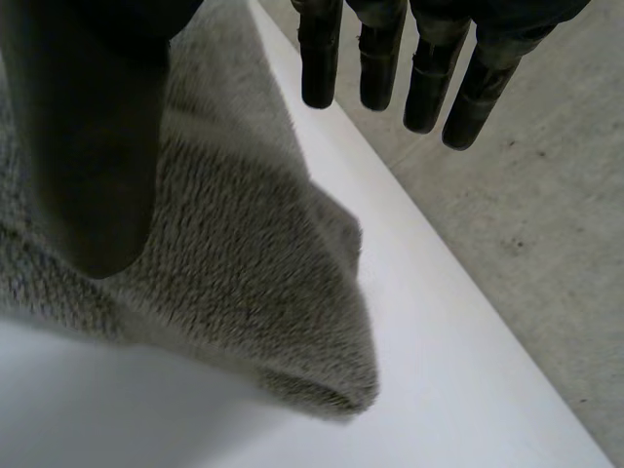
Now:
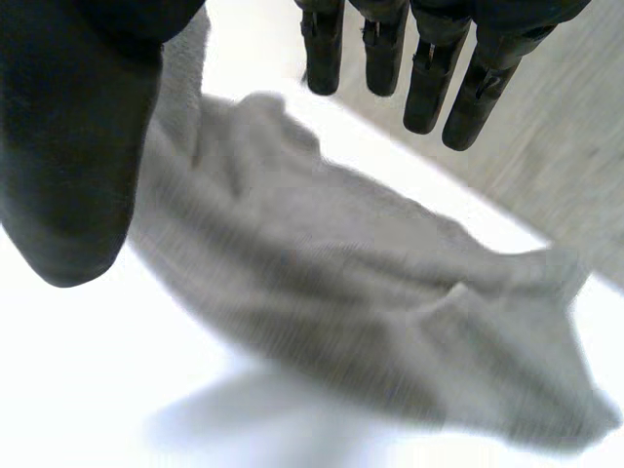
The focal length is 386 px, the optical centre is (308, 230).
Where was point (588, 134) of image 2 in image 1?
[512, 122]
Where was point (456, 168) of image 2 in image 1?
[370, 126]
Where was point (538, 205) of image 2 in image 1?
[439, 189]
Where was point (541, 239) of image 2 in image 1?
[430, 227]
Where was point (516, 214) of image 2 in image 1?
[414, 193]
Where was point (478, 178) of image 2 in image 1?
[388, 144]
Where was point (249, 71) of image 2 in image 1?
out of view
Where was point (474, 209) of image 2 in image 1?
[369, 171]
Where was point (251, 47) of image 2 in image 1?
out of view
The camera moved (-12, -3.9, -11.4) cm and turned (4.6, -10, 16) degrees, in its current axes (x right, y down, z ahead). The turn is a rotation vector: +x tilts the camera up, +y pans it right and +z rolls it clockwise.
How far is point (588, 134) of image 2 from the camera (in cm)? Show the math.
In image 1: (512, 122)
Lens distortion: small
Corrected for the turn = (512, 122) rotated by (-4.6, 10, -16) degrees = (561, 79)
Disparity in y = 79 - 134 = -55 px
Pixels from centre = 79 - 230 = -151 px
Depth = (focal length * move down - pixels from centre * move ahead) / disparity = (386 * (-3.9) - (-151) * (-11.4)) / (-55) = (-1505.4 - 1721.4) / (-55) = -3226.8 / (-55) = 58.7 cm
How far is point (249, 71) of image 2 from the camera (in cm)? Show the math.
In image 1: out of view, so can't triangulate
Estimated depth: about 90.3 cm
